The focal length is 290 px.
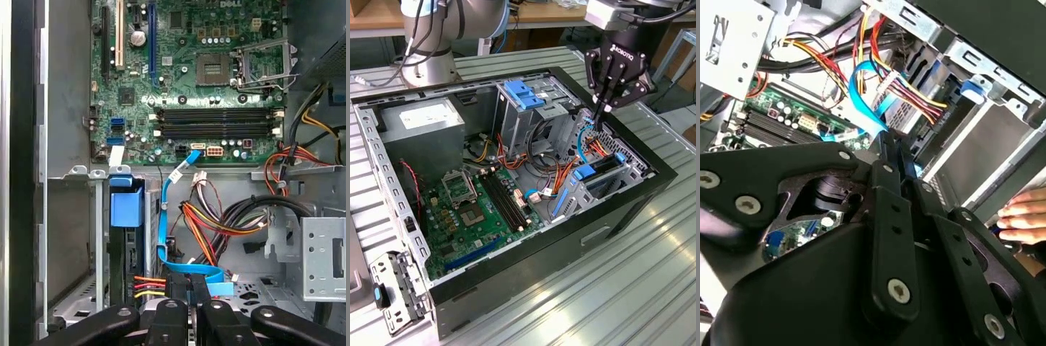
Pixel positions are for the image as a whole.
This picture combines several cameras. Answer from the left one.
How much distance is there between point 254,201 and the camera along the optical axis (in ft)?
1.022

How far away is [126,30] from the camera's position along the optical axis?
366 millimetres

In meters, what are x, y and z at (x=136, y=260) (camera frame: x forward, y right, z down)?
(0.225, -0.029, 0.069)

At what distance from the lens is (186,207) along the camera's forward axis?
32.0cm

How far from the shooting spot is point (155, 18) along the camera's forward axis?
0.363 meters

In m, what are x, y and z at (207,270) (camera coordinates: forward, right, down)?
(0.243, 0.029, 0.084)

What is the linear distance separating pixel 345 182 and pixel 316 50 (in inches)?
5.68

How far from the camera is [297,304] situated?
0.294 m

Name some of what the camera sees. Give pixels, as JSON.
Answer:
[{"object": "thin blue cable", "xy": [162, 224]}]

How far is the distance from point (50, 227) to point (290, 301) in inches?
10.17

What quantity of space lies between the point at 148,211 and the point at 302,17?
27.1cm

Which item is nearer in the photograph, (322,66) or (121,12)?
(322,66)

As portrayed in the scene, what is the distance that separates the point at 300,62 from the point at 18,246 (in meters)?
0.334

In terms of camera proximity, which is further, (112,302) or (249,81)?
(249,81)

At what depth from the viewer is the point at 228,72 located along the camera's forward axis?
1.171 ft

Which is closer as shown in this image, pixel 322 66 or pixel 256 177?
pixel 322 66

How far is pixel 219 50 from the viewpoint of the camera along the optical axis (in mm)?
360

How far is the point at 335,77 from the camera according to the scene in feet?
1.048
